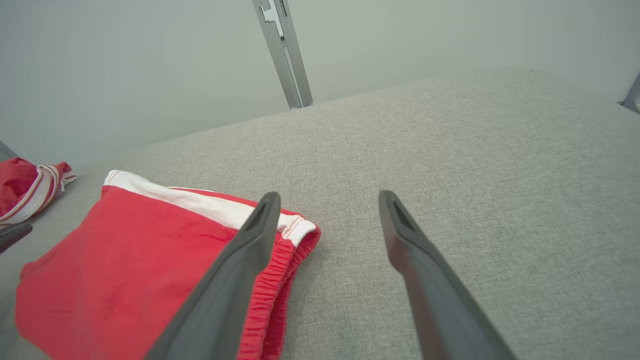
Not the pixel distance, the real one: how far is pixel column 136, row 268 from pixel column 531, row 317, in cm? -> 30 centimeters
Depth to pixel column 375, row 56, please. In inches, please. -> 26 inches
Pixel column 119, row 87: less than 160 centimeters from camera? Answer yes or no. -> yes
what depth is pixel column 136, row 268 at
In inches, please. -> 8 inches
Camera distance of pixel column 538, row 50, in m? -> 0.63 meters
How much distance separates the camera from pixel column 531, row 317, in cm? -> 15 centimeters
